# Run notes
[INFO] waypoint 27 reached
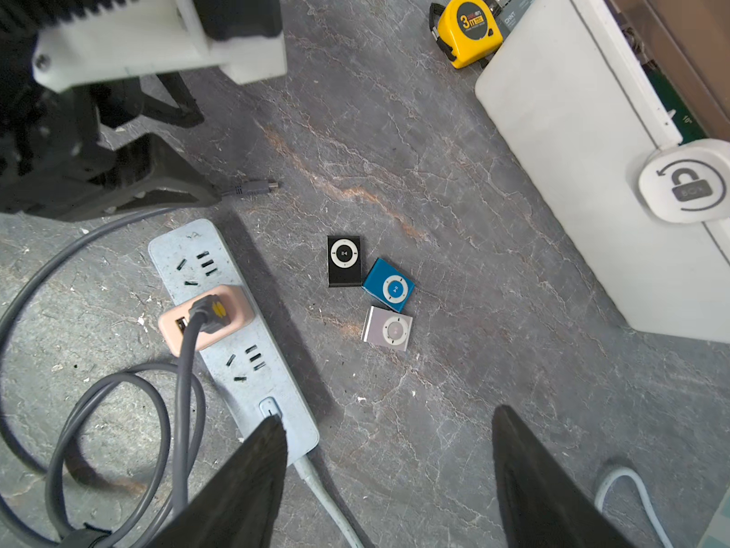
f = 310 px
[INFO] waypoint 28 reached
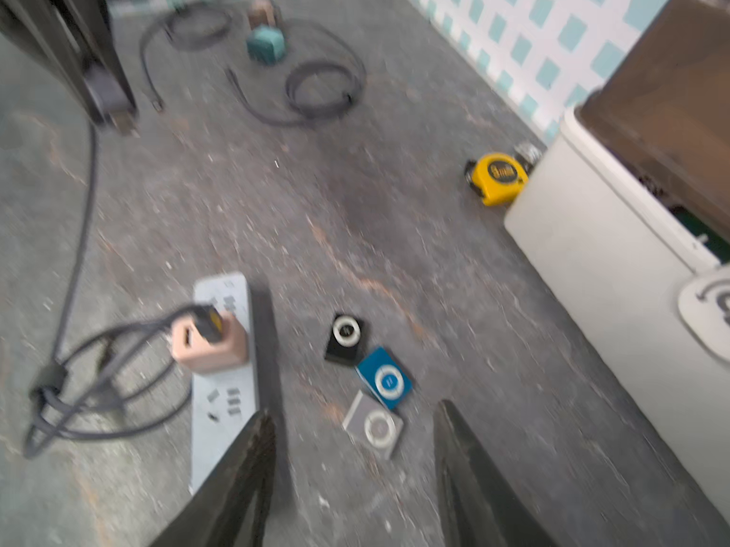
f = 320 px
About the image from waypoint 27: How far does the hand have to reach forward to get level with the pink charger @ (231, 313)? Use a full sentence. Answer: Moving straight along its axis, the tool tip reaches the level of the pink charger @ (231, 313) after 8.3 centimeters.
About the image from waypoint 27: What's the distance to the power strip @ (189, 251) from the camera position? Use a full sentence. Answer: Relative to the camera, the power strip @ (189, 251) sits at a depth of 21.3 centimeters.
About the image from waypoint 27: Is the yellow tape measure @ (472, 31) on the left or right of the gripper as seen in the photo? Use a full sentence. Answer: Measured against the claw, the yellow tape measure @ (472, 31) lies right.
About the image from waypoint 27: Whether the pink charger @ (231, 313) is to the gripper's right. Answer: nope
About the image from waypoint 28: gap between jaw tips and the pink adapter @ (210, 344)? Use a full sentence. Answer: The straight-line distance between the gripper tips and the pink adapter @ (210, 344) is 14.2 centimeters.
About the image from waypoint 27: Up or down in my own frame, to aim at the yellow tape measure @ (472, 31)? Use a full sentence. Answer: For the jaws to point directly at the yellow tape measure @ (472, 31), the camera frame direction is up.
